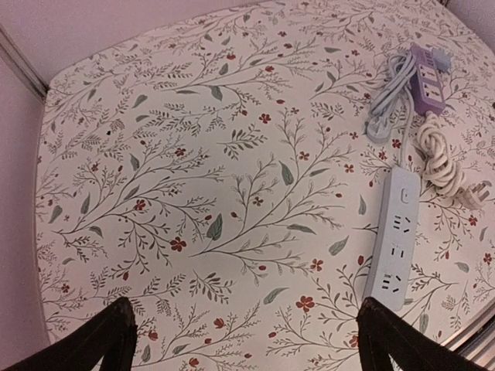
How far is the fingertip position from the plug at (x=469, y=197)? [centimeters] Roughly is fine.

Close to 34cm.

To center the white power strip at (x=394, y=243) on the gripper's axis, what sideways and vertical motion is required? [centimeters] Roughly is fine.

To center the white power strip at (x=394, y=243) on the tool axis, the gripper moves 17cm right and 9cm down.

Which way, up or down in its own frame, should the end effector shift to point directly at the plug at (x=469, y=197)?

To aim directly at the plug at (x=469, y=197), the end effector must shift, in its own frame, down.

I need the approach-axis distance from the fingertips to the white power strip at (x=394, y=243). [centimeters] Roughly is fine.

Estimated 14cm.

